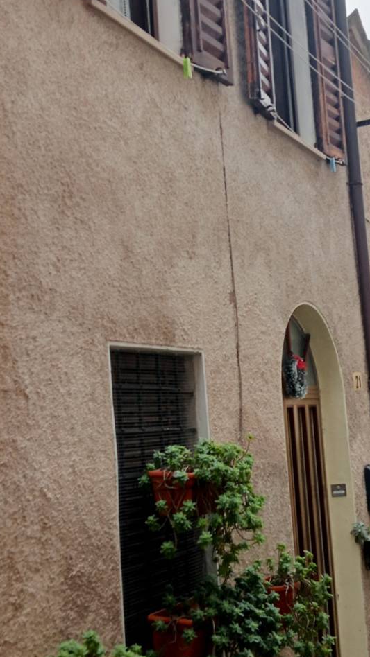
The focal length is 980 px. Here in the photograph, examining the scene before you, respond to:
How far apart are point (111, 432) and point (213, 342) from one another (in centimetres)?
113

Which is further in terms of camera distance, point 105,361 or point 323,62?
point 323,62

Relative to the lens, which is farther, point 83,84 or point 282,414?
point 282,414

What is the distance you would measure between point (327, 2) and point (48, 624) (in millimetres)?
5766

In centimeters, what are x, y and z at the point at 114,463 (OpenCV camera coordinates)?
(-28, 55, 405)

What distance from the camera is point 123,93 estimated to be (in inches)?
172

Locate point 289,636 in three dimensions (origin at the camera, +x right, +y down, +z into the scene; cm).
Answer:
(50, 146, 469)

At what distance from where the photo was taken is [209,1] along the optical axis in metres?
5.41

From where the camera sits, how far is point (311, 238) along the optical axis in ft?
21.7

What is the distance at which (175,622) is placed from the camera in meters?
4.22

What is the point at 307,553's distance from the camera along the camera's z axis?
16.6 ft

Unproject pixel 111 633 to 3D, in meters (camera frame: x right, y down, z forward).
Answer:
(-0.28, 1.18, 3.89)

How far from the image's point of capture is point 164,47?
4786 mm

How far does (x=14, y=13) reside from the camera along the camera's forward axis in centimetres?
369

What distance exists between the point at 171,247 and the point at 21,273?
1.22 metres

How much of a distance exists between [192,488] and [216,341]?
102 cm

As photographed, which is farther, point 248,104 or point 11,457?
point 248,104

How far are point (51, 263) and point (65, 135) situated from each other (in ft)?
1.81

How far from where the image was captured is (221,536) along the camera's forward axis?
4.30 m

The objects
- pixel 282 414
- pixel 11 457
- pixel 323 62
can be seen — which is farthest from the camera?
pixel 323 62

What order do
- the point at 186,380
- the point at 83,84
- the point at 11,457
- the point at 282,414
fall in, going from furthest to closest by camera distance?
1. the point at 282,414
2. the point at 186,380
3. the point at 83,84
4. the point at 11,457

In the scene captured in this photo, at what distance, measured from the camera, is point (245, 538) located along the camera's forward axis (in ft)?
16.9

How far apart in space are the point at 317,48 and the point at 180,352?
3.69 metres
